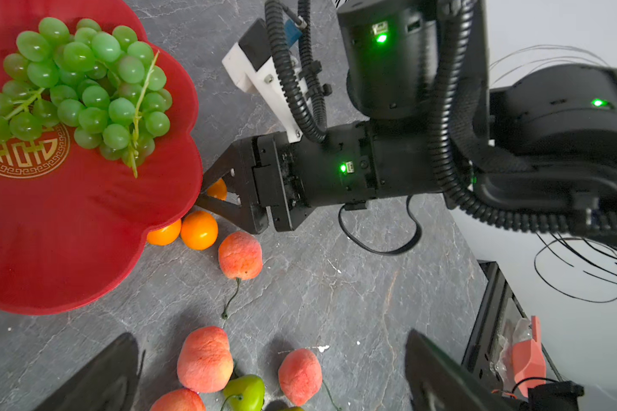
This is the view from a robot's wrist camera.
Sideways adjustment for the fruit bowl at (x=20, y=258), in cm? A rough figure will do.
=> 16 left
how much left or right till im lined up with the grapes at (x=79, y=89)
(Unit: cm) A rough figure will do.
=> 15 left
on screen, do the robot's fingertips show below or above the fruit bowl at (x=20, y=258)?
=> below
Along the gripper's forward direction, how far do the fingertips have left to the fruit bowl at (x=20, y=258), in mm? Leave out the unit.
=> 82
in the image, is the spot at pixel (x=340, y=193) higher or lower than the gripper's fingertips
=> higher
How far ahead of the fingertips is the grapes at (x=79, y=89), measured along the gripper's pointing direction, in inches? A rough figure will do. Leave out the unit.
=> 7
